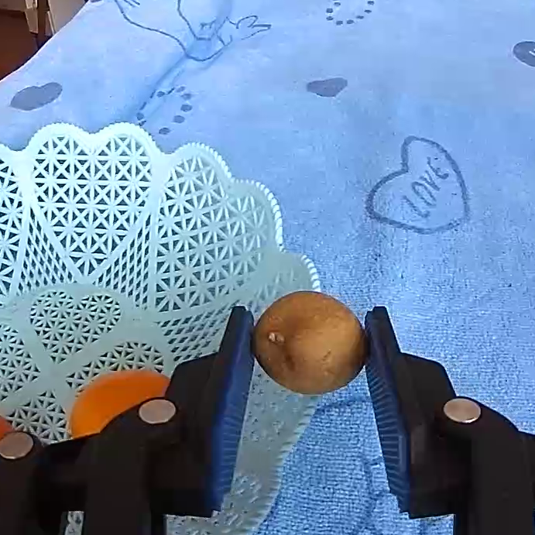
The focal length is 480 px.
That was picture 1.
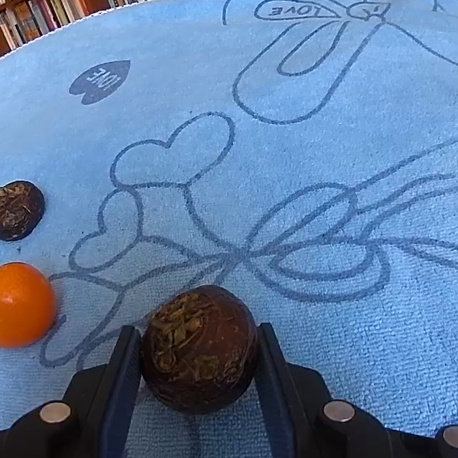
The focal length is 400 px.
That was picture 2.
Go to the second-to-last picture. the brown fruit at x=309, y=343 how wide About 2.7 cm.
